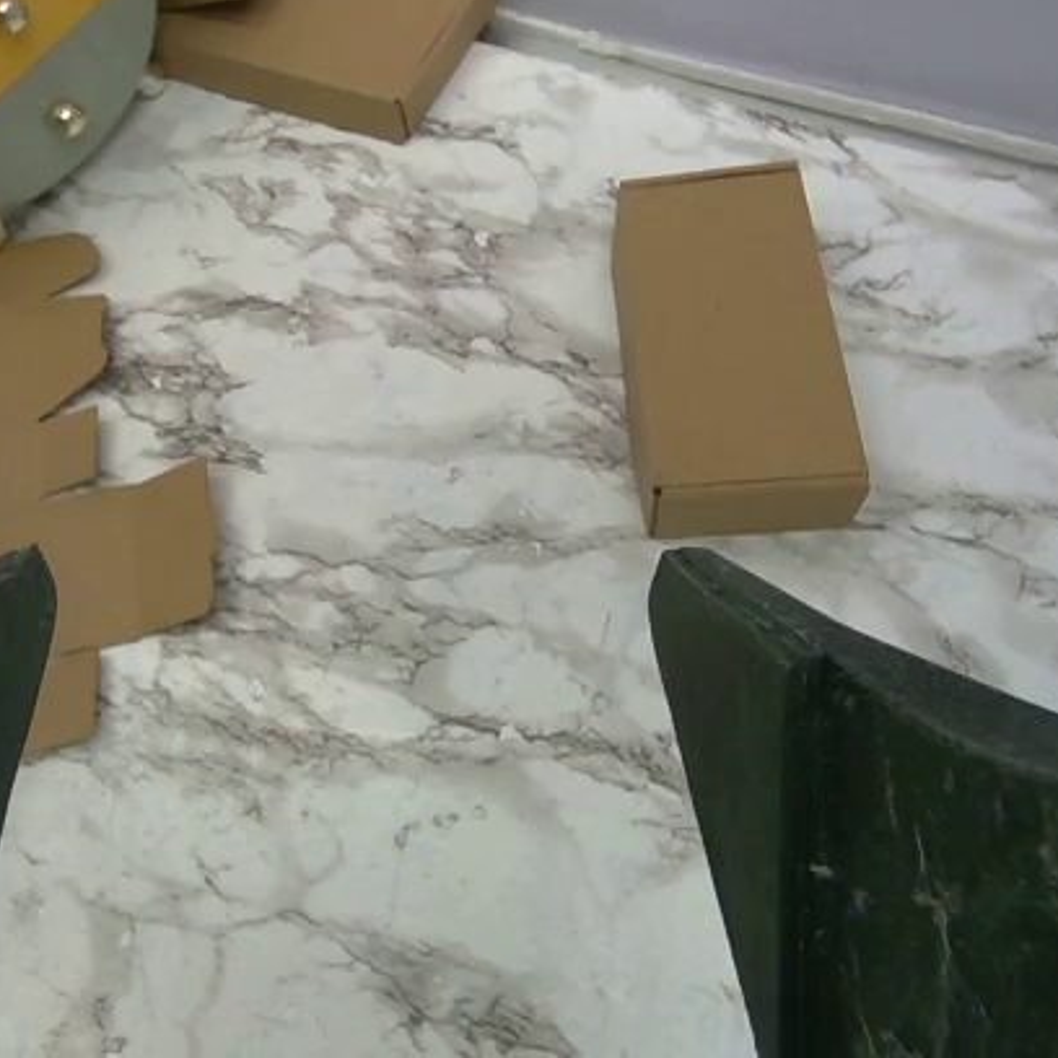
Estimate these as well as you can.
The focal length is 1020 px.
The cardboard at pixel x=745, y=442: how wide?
Around 9.8 cm across.
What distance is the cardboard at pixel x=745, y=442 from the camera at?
The cardboard at pixel x=745, y=442 sits about 45.5 cm away.
